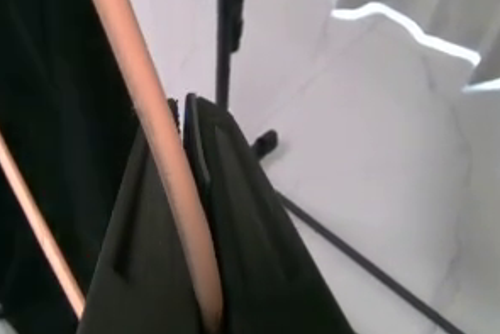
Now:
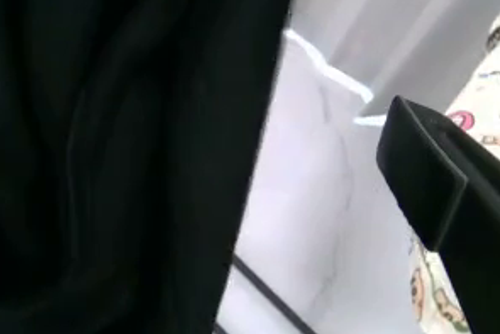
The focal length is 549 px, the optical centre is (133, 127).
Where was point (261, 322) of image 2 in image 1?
[382, 312]
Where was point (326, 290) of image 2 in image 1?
[451, 274]
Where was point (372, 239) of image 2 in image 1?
[498, 212]
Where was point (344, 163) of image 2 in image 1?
[456, 135]
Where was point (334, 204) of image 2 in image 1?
[449, 179]
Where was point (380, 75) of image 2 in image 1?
[484, 34]
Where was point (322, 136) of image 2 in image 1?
[427, 110]
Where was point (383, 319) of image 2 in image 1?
out of view
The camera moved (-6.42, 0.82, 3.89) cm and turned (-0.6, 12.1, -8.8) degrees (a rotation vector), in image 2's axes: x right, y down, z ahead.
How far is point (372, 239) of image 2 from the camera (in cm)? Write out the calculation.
In image 1: (498, 212)
Lens distortion: too large to triangulate
Estimated depth: about 127.8 cm
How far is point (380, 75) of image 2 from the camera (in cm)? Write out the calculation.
In image 1: (484, 34)
Lens distortion: too large to triangulate
Estimated depth: about 148.7 cm
